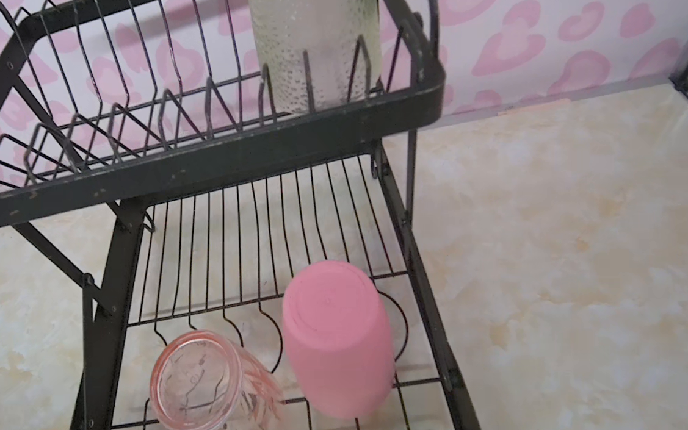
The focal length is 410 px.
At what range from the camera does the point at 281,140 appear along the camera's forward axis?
0.17 metres

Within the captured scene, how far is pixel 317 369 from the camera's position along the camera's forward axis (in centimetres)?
25.2

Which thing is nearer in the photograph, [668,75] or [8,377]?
[8,377]

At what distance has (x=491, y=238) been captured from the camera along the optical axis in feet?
1.40

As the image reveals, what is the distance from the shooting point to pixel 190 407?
23.8 cm

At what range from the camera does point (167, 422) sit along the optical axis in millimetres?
233

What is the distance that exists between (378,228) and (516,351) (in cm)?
15.0

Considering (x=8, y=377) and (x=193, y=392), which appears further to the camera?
(x=8, y=377)

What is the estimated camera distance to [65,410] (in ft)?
1.14

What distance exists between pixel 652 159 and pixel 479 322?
23.6 cm

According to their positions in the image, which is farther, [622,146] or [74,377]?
[622,146]

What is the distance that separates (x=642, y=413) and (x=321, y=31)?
1.076ft

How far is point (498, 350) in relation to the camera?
1.192 ft

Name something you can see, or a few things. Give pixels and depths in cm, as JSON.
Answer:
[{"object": "black dish rack", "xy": [179, 169], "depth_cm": 17.3}]

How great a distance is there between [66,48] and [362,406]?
464 mm

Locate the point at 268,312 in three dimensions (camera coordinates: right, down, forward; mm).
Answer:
(-73, 87, 378)

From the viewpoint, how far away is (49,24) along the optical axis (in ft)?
0.96

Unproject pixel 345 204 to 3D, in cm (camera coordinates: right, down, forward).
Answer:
(-0.3, -1.0, 45.5)
